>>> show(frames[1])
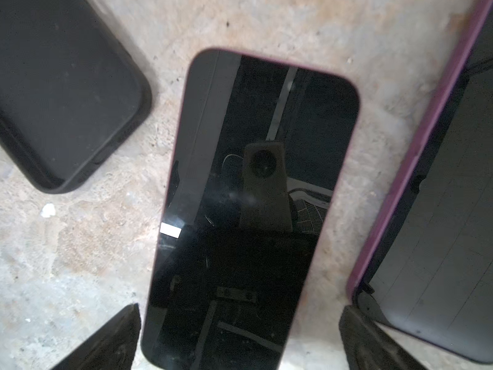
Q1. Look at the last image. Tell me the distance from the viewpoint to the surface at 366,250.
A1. It's roughly 9.4 centimetres from the lens.

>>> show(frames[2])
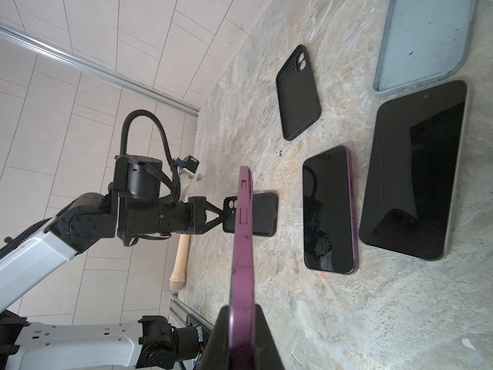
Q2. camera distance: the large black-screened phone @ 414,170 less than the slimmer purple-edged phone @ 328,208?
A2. yes

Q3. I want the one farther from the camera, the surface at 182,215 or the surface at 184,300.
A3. It's the surface at 184,300.

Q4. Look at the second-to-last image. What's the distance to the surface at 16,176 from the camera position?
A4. Around 10.6 centimetres.

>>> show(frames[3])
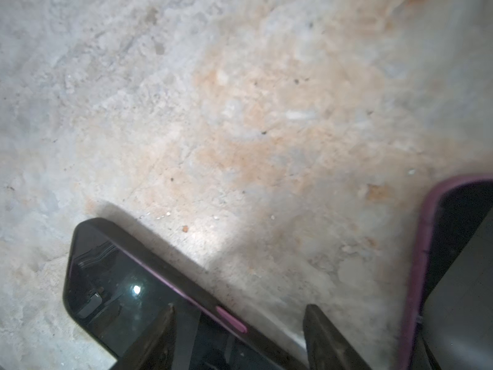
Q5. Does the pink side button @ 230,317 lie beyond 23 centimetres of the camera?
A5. no

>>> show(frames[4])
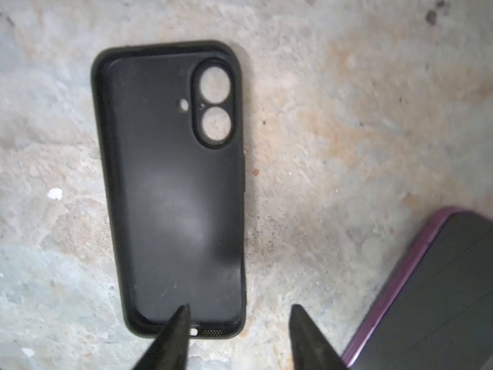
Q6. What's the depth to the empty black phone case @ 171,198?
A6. I'd say 11.7 centimetres.

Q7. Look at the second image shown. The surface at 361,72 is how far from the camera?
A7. Its depth is about 28.3 centimetres.

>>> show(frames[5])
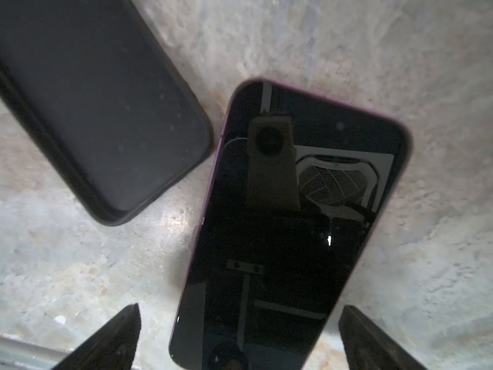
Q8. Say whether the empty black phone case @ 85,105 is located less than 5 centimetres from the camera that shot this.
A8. no

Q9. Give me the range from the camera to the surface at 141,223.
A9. 10.6 centimetres or so.

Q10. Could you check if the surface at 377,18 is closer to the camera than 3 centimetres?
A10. no

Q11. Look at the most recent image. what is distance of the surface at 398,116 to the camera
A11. 8.7 centimetres.

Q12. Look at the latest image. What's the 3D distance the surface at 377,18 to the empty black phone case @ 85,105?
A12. Straight line: 12.7 centimetres.

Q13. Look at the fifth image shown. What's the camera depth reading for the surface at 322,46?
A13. It's 8.6 centimetres away.

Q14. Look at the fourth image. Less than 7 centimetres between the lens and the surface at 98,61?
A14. no

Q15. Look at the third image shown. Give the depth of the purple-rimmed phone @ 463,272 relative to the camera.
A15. That's 6.8 centimetres.

